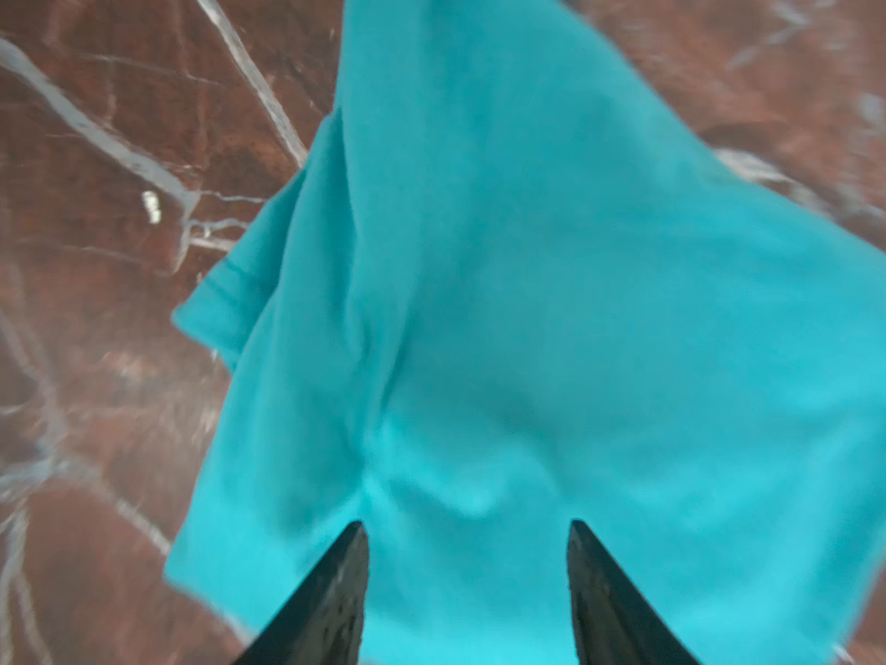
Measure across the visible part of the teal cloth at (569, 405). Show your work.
Physical size ≈ 25.5 cm
Edge pixels: (250, 229), (875, 574)
Size in pixels = √((875 − 250)² + (574 − 229)²) = 714 px
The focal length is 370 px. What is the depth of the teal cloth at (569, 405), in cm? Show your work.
Distance = focal length × physical size / size in pixels = 370 × 25.5 / 714 = 13.2 cm
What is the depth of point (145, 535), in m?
0.13
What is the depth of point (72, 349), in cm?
11.9
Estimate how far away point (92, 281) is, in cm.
11.6
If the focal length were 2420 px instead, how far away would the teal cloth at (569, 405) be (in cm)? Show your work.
Distance = focal length × physical size / size in pixels = 2420 × 25.5 / 714 = 86.4 cm
